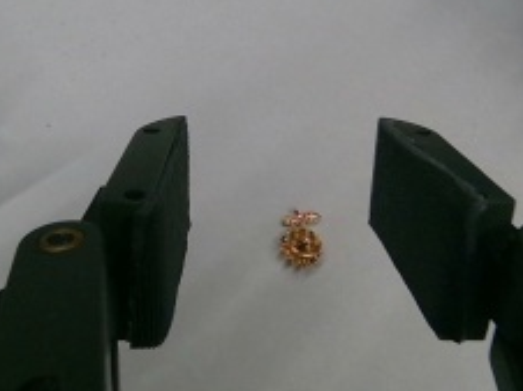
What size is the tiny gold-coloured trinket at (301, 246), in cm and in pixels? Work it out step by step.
Actual size: about 2.0 cm
Opposite edges: (301, 211), (301, 269)
Size in the image = 269 - 211 = 58 px
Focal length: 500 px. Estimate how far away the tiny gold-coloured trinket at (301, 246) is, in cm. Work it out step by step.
Depth = focal length * actual size / size in the image = 500 * 2.0 / 58 = 17.2 cm
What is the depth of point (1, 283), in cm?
14.4
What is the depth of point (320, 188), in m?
0.180
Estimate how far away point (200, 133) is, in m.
0.182
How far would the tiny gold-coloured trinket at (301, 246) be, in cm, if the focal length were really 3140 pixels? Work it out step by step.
Depth = focal length * actual size / size in the image = 3140 * 2.0 / 58 = 108.3 cm
